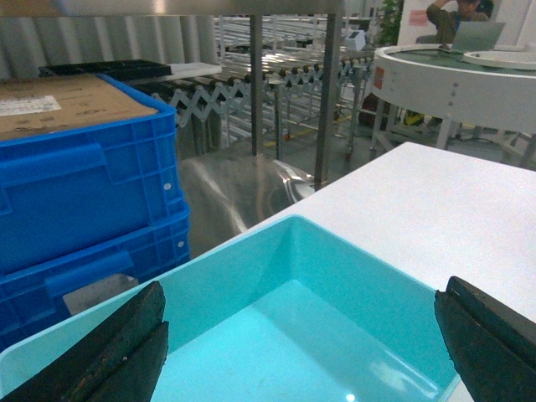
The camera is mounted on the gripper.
Q: What's the sideways correction so the jaws line up with the blue box @ (335, 277) in meters? A rough figure will do. Digits only. Positive means left.
A: -0.06
Q: Find the depth of the blue box @ (335, 277). I need it in meters. A rough figure will do. Digits only.
A: 0.40
